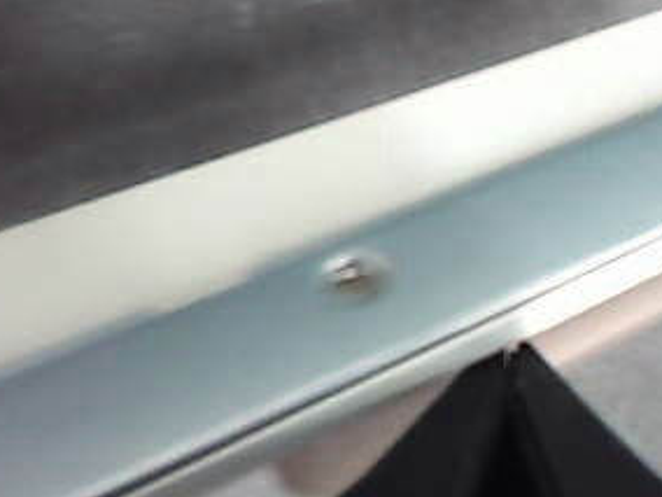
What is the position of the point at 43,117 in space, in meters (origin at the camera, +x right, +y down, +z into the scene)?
(-0.040, -0.019, 0.158)

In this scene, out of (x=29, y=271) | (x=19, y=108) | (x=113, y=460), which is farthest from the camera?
(x=19, y=108)

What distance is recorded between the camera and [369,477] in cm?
9.9

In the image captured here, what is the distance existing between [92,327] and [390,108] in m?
0.052

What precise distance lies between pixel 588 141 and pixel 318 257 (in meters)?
0.042

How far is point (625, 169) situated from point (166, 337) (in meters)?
0.063

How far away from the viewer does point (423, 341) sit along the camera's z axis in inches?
4.85

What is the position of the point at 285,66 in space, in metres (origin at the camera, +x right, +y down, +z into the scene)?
(-0.007, -0.028, 0.164)

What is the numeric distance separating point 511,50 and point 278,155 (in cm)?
4.2

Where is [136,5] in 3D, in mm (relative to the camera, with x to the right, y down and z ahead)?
(-31, -39, 175)

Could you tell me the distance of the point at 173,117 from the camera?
0.157 meters

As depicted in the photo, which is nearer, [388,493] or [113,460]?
[388,493]

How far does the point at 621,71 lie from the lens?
0.517ft

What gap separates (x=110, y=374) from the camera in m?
0.124

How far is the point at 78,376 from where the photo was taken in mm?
125

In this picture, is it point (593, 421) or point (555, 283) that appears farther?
point (555, 283)

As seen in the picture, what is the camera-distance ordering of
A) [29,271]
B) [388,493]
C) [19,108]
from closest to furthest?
[388,493] → [29,271] → [19,108]

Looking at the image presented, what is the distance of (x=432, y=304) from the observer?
126 mm

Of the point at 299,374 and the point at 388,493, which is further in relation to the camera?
the point at 299,374

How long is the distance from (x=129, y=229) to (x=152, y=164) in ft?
0.041

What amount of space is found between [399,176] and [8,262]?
0.050 meters

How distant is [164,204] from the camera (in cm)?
14.4

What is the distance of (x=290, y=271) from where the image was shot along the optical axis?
13.3 cm
